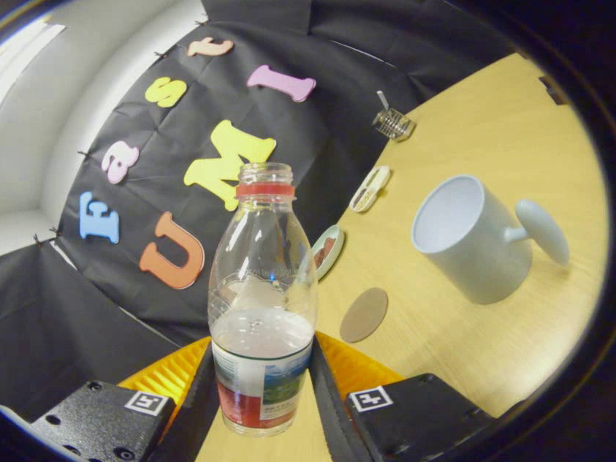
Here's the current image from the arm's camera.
**Depth reading at the spot at pixel (233, 391)? No need to be exact.**
0.09 meters.

**What is the depth separation between the bottle at (262, 300) and the spot at pixel (160, 93), the farther of the two? No need to be exact.**
0.81 meters.

**Distance of the spot at pixel (174, 267) from the lens? No need to be exact.**
0.91 meters.

**Is the oblong dish at (370, 189) in front of the spot at pixel (447, 321), as seen from the camera?**
No.

**Work out how far the spot at pixel (356, 158) is from the camera's viewpoint. No need to be exact.**
0.88 meters.

**Give the 3D distance separating the oblong dish at (370, 189) and the bottle at (262, 300). No need to be exact.**
0.62 meters.

**How much is the distance from the spot at pixel (447, 321) to the spot at pixel (174, 267)? No need to be exact.**
1.01 meters.

**distance the spot at pixel (465, 243) and the spot at pixel (160, 93)
No need to be exact.**
1.44 meters.

